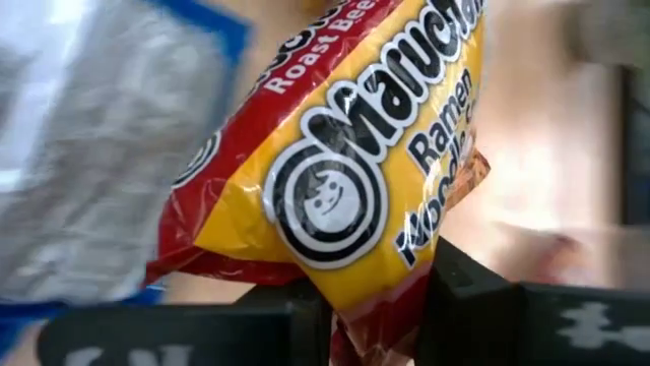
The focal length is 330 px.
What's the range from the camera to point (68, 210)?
10.5cm.
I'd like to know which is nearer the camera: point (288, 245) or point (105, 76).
Point (288, 245).
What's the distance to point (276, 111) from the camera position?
7.0cm.
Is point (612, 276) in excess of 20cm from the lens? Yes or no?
Yes.
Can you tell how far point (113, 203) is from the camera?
11.5cm.
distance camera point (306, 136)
6.8cm.
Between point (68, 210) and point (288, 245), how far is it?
8.5cm.
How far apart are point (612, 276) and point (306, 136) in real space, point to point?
49.2cm.
